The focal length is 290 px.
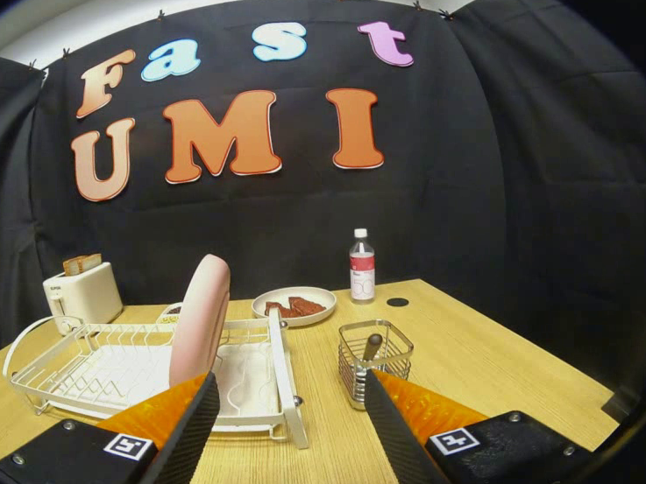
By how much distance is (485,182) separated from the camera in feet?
2.70

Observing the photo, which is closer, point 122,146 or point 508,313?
point 122,146

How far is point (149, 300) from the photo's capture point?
0.78m

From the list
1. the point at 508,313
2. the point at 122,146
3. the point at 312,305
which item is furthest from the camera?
the point at 508,313

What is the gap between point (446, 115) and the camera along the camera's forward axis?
0.79 meters

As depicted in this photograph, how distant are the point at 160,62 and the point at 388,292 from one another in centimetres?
112.2

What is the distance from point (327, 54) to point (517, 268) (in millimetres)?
1010

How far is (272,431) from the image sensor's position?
0.23 m

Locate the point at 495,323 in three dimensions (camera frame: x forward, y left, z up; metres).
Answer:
(0.457, -0.337, -0.168)

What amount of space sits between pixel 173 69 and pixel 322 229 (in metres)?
0.80

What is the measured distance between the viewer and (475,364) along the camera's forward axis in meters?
0.34

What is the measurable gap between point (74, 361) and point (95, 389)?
127mm

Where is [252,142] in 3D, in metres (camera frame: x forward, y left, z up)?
(0.760, 0.192, 0.331)

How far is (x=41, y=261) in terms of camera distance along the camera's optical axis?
657 millimetres

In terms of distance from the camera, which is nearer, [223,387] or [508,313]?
[223,387]

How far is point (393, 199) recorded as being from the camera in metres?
0.82

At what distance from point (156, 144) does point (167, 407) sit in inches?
34.75

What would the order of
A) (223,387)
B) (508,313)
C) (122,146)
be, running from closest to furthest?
(223,387)
(122,146)
(508,313)

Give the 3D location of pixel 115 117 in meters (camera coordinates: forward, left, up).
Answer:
(0.688, 0.670, 0.503)

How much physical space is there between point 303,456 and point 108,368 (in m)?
0.36

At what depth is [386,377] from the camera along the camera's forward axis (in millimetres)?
127

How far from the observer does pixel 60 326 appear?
1.345 ft

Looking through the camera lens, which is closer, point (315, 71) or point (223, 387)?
point (223, 387)
